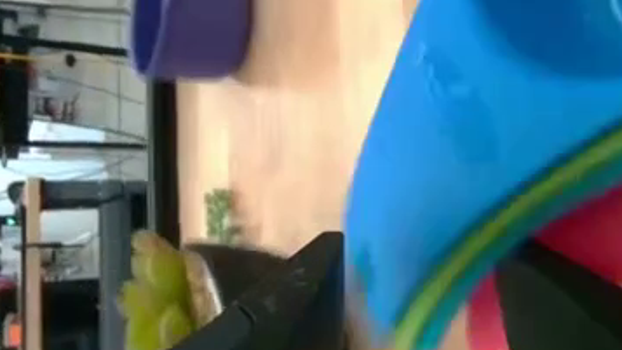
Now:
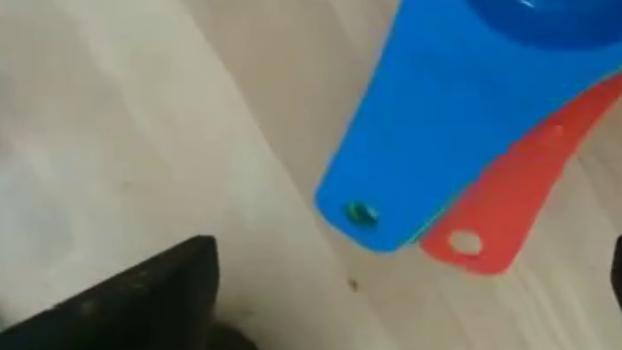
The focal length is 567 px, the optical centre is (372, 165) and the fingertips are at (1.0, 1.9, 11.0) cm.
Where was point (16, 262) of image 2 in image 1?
[251, 166]
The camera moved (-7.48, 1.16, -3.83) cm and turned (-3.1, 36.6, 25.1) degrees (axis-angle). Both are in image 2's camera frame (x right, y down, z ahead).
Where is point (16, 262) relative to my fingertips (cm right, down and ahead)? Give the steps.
In image 1: (251, 166)
Lens distortion: small
With the camera's turn undone = (251, 166) rotated by (3.1, -36.6, -25.1) degrees = (-241, 309)
Shift in x = -241 - 16 = -257 px
Pixels from centre = -241 - 372 = -613 px
Depth = (focal length · move right - pixels from centre · move ahead) / shift = (567 · (-7.48) - (-613) · (-3.83)) / (-257) = (-4241.16 - 2347.79) / (-257) = -6588.95 / (-257) = 25.6 cm
Right of the camera ≈ -16.3 cm
Down from the camera ≈ 4.4 cm
From the fingertips = (right, down, depth) - fingertips = (-16.3, 4.4, 25.6) - (1.0, 1.9, 11.0) = (-17.3, 2.5, 14.6) cm
Is that point where the fingertips would close? no
